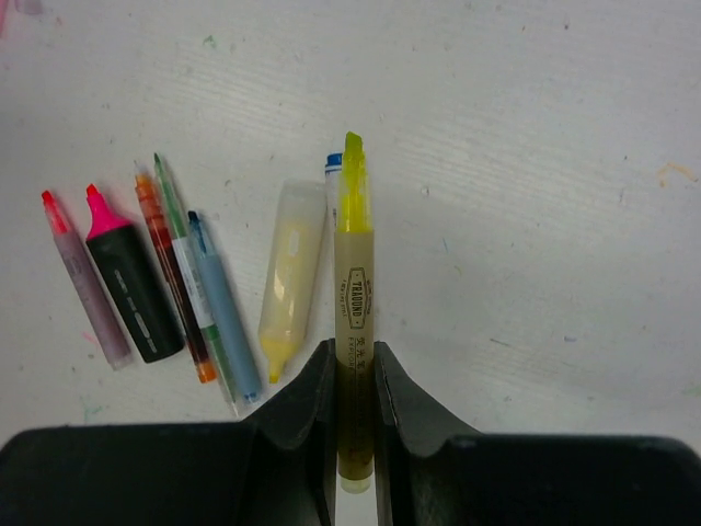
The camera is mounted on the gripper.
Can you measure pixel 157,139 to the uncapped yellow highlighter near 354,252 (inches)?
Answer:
The estimated distance from the uncapped yellow highlighter near 354,252 to pixel 157,139 is 6.4 in.
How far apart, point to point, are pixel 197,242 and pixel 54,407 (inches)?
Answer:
Pixel 197,242 and pixel 54,407 sit about 5.8 in from each other.
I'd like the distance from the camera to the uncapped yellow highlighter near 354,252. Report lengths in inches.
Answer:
From the viewpoint of this photo, the uncapped yellow highlighter near 354,252 is 4.6 in away.
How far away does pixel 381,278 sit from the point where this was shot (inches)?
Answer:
Pixel 381,278 appears at a camera distance of 8.5 in.
